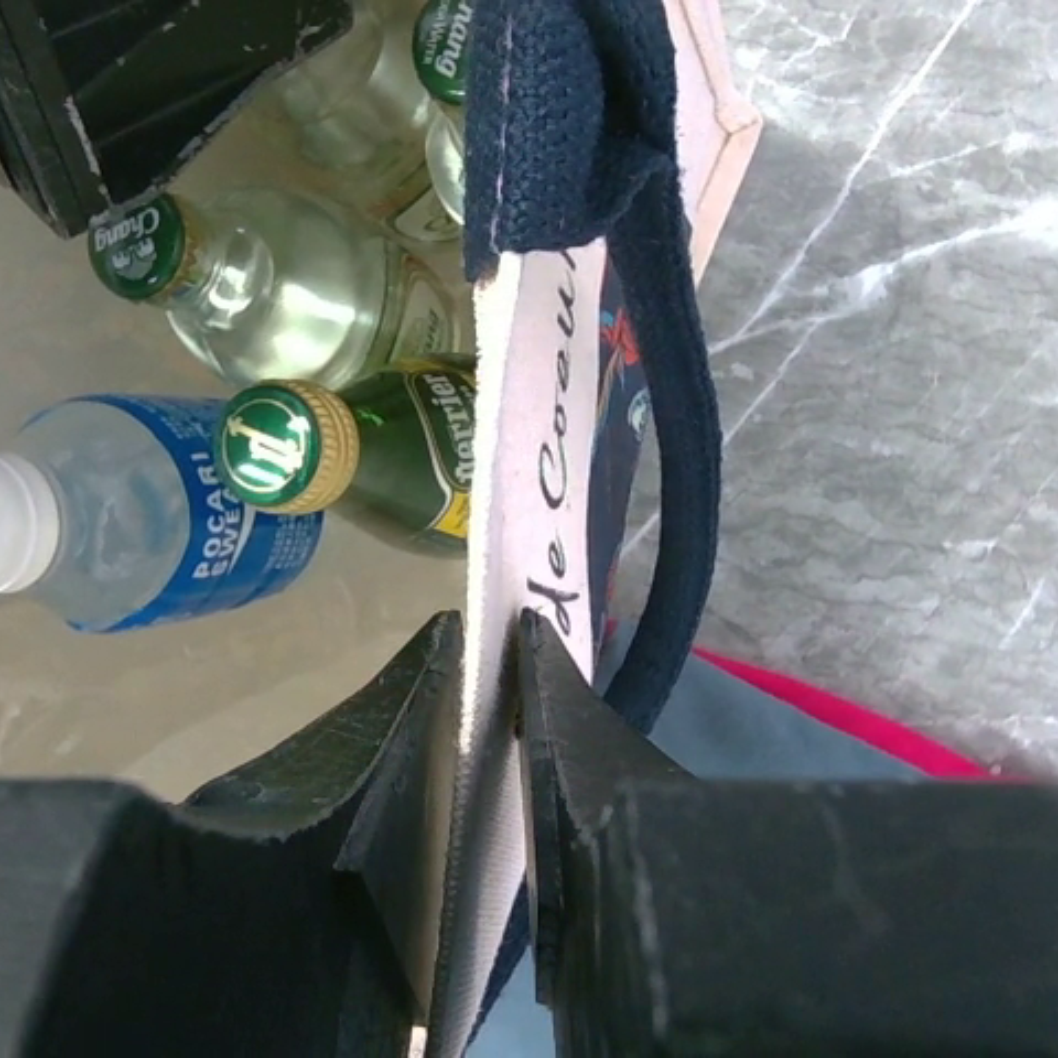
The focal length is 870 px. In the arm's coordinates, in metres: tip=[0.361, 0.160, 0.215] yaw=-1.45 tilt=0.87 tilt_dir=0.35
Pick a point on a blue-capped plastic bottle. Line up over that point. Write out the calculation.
Blue-capped plastic bottle: at (102, 516)
Spot straight below the gripper: (647, 553)
Gap right in the image ≈ -0.102 m
Gap up in the image ≈ 0.018 m
Image right, in the arm's axes = (cos(yaw), sin(yaw)) = (cos(-1.45), sin(-1.45)) = (0.121, -0.993)
Image up, in the arm's axes = (-sin(yaw), cos(yaw)) = (0.993, 0.121)
Move = gap right × image right + gap up × image up = -0.102 × (0.121, -0.993) + 0.018 × (0.993, 0.121) = (0.006, 0.103) m
Goal = tip + move = (0.361, 0.160) + (0.006, 0.103) = (0.367, 0.263) m
Distance to move = √(0.006² + 0.103²) = 0.103 m
Lined up to begin with (within 0.02 m)? 0.103 ≥ 0.02, so no
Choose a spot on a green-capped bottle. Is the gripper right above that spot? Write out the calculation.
Green-capped bottle: at (278, 287)
Spot straight below the gripper: (647, 553)
Gap right in the image ≈ -0.080 m
Gap up in the image ≈ 0.078 m
Image right, in the arm's axes = (cos(yaw), sin(yaw)) = (cos(-1.45), sin(-1.45)) = (0.121, -0.993)
Image up, in the arm's axes = (-sin(yaw), cos(yaw)) = (0.993, 0.121)
Move = gap right × image right + gap up × image up = -0.080 × (0.121, -0.993) + 0.078 × (0.993, 0.121) = (0.068, 0.089) m
Goal = tip + move = (0.361, 0.160) + (0.068, 0.089) = (0.429, 0.249) m
Distance to move = √(0.068² + 0.089²) = 0.112 m
Lined up (within 0.02 m)? 0.112 ≥ 0.02, so no
